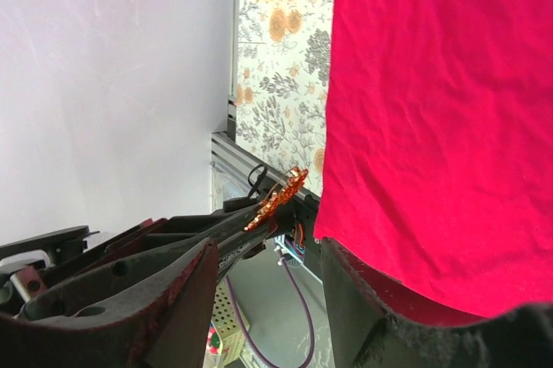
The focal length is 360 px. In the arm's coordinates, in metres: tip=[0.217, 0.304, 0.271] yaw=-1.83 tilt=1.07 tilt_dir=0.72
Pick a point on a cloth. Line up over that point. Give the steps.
Cloth: pixel (468, 199)
Spot straight below the gripper: (541, 157)
Error right in the picture: about -0.050 m
Error up in the picture: about -0.053 m
Picture right, in the arm's axes = (cos(yaw), sin(yaw)) = (cos(-1.83), sin(-1.83)) = (-0.256, -0.967)
Picture up, in the arm's axes = (-sin(yaw), cos(yaw)) = (0.967, -0.256)
Move = error right * picture right + error up * picture up = -0.050 * (-0.256, -0.967) + (-0.053) * (0.967, -0.256) = (-0.038, 0.062) m
Target = tip + move = (0.217, 0.304) + (-0.038, 0.062) = (0.179, 0.366) m
Distance to move = sqrt((-0.038)^2 + 0.062^2) = 0.073 m
Already lined up (within 0.02 m)? 0.073 >= 0.02, so no
